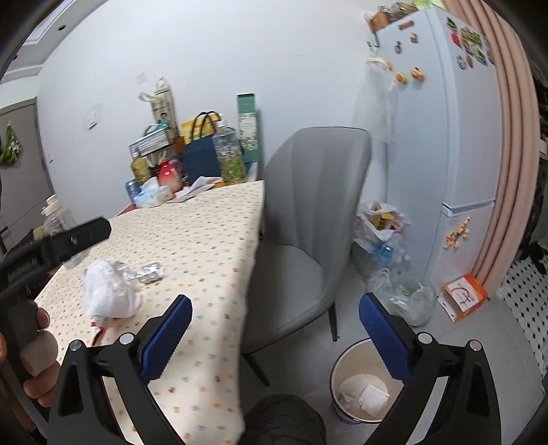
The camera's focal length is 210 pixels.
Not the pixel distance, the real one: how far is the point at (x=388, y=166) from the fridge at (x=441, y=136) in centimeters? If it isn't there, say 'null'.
48.6 cm
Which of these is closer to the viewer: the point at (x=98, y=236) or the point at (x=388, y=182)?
The point at (x=98, y=236)
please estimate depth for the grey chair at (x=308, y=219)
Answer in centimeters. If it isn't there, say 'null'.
76.0 cm
